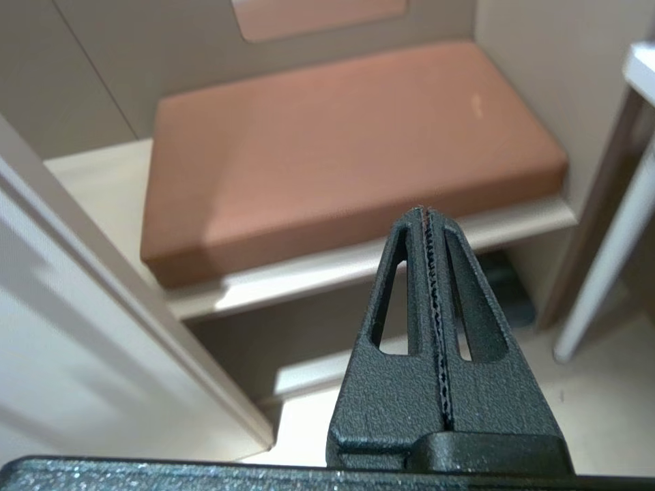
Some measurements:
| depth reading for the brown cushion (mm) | 755 |
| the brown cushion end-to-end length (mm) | 676 |
